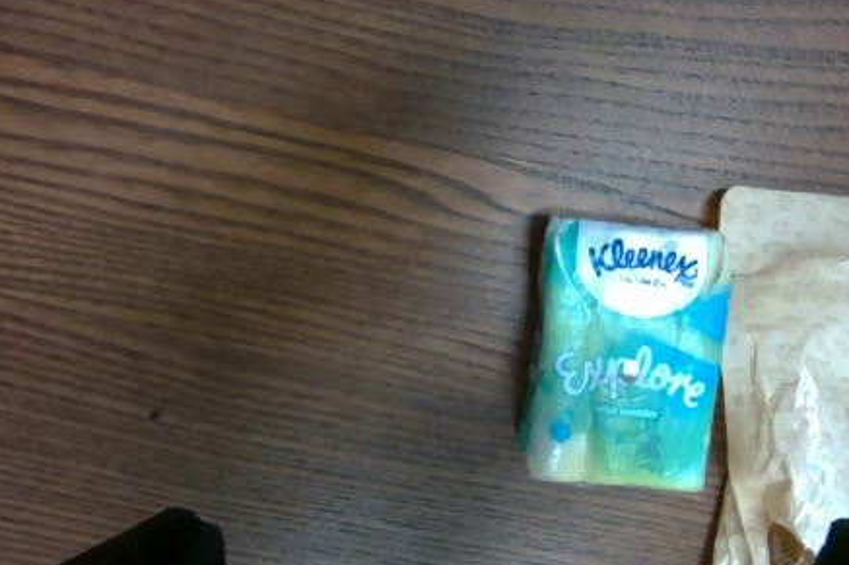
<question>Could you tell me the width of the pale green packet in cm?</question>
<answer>5.0 cm</answer>
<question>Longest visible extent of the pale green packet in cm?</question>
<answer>7.1 cm</answer>
